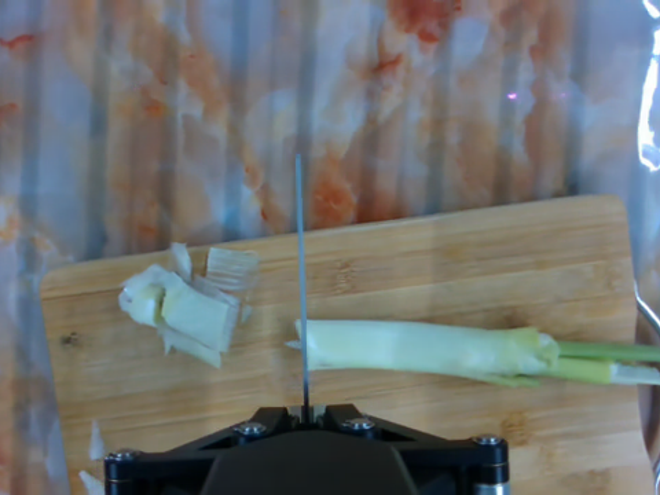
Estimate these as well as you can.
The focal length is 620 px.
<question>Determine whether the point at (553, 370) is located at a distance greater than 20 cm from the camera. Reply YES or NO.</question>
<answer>YES</answer>
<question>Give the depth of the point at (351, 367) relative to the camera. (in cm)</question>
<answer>34.6</answer>
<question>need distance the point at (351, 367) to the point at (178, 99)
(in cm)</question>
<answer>18.5</answer>
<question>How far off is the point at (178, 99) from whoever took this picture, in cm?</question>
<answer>36.4</answer>
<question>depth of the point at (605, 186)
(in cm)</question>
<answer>37.4</answer>
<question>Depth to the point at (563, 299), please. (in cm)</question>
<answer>35.8</answer>
